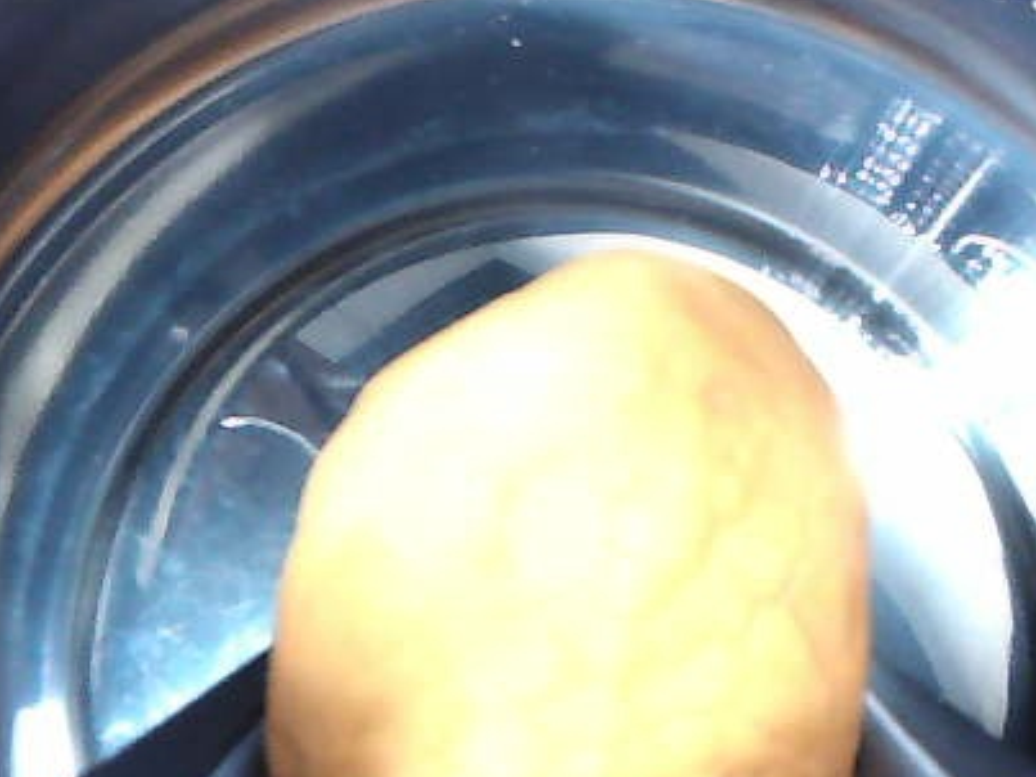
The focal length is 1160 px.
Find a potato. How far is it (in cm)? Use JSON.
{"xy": [574, 680], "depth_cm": 9.0}
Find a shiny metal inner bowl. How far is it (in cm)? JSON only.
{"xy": [11, 464], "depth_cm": 16.1}
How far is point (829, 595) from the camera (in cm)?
10.1
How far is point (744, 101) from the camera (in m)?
0.15
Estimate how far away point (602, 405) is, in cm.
9.4
